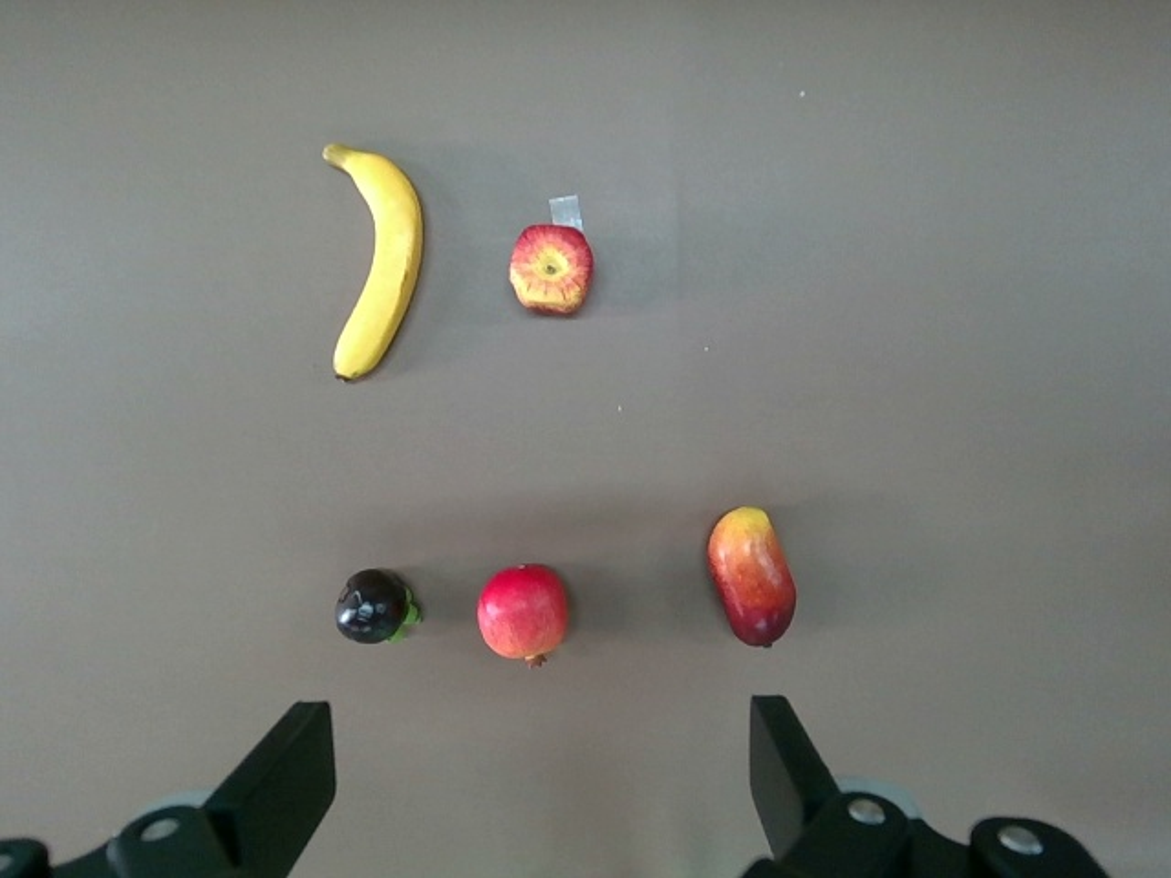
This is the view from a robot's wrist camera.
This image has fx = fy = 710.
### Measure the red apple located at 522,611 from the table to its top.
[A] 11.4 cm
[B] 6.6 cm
B

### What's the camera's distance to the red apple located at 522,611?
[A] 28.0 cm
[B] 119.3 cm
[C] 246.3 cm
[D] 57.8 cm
D

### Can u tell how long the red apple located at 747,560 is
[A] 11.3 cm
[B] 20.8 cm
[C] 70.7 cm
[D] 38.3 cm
A

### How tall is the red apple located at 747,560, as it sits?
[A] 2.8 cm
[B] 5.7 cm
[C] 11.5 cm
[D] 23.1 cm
B

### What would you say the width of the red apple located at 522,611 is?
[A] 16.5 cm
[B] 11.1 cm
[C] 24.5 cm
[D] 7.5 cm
D

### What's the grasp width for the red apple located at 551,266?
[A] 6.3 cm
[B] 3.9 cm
A

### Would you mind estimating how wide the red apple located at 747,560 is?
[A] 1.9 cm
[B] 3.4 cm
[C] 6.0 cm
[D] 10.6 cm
C

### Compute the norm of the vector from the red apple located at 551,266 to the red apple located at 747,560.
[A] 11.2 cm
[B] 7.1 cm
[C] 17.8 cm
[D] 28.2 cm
D

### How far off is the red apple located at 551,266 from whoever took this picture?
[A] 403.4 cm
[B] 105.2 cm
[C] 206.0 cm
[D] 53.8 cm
D

